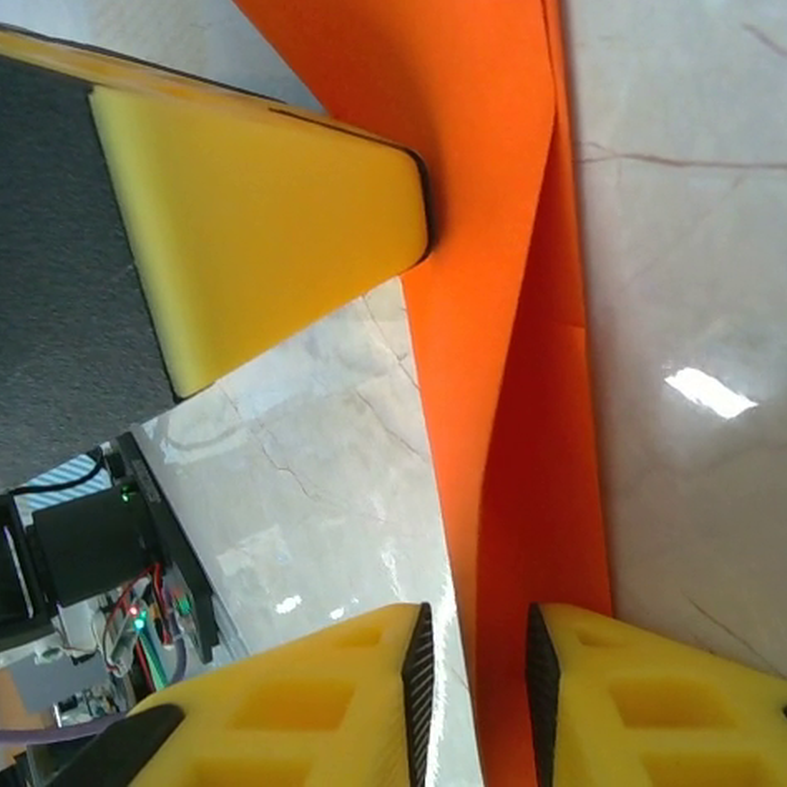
fingertips → the orange paper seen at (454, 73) - 0.076 m
